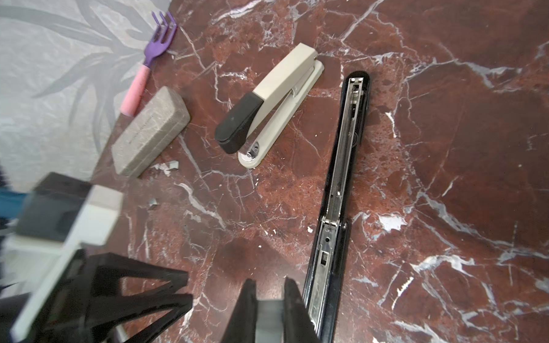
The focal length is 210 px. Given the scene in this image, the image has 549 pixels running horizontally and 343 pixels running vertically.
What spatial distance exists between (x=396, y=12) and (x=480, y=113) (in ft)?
0.439

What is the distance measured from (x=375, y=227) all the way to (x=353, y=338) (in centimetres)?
9.7

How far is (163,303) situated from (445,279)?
236 mm

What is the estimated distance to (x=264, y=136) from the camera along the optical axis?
10.45 inches

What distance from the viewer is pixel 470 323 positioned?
0.539 ft

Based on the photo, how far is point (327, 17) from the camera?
0.880 feet

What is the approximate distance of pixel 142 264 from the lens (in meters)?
0.195

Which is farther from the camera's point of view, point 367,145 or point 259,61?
point 259,61

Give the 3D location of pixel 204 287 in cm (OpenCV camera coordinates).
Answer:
(-9.4, 14.5, 27.2)

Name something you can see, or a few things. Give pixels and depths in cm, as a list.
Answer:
- staples (268,321): 8.1 cm

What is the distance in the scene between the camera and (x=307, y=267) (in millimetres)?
222

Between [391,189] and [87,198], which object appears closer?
[87,198]

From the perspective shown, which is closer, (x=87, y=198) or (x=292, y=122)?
(x=87, y=198)

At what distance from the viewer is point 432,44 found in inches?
8.30

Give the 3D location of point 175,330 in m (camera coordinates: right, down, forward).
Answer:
(-0.136, 0.204, 0.278)

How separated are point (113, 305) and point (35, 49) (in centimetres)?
51.7

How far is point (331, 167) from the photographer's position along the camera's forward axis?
207mm

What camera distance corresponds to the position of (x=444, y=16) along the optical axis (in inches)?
8.32
